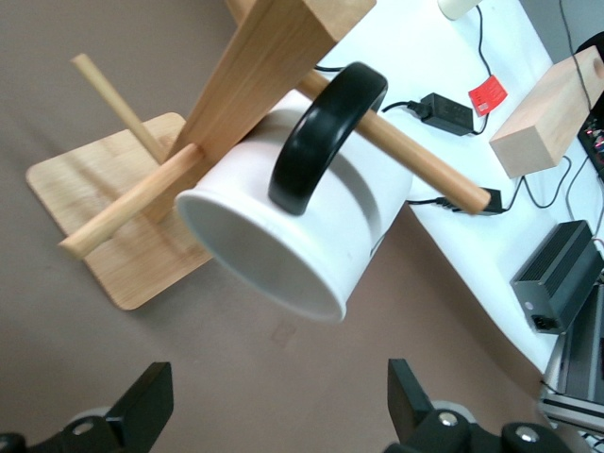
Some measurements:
Question: If a horizontal line sweeps up the photo from its bottom edge, which would it touch first, the black handle or the cup?
[A] the black handle
[B] the cup
Answer: B

Question: In image coordinates where y increases downward, which object has the bigger y value: the cup or the black handle?
[A] the black handle
[B] the cup
Answer: B

